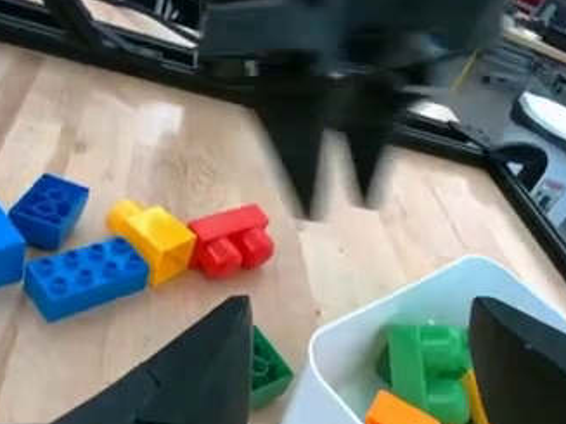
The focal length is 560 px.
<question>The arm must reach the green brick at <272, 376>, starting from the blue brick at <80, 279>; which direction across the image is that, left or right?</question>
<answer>Right</answer>
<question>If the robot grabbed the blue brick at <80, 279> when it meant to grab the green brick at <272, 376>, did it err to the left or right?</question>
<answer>Left</answer>
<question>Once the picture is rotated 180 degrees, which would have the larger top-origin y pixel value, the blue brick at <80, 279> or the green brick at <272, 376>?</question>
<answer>The blue brick</answer>
